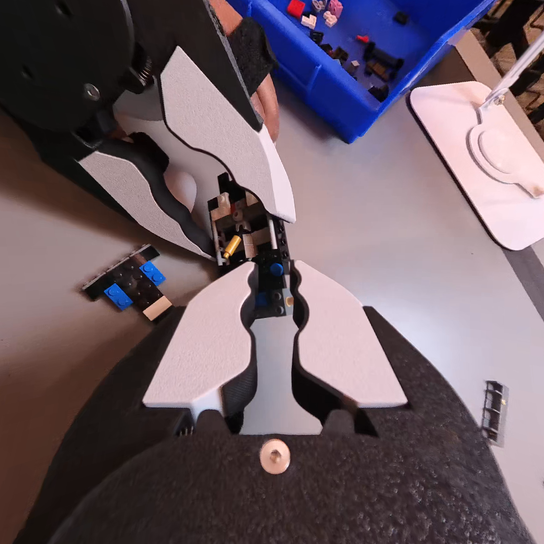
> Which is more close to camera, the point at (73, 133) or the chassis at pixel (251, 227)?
The point at (73, 133)
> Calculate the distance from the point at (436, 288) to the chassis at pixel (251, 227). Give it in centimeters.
Roughly 18.3cm
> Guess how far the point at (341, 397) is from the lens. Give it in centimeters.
Roughly 6.3cm
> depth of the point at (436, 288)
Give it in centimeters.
Roughly 23.1cm
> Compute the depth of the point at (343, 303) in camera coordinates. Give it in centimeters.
Roughly 9.6cm
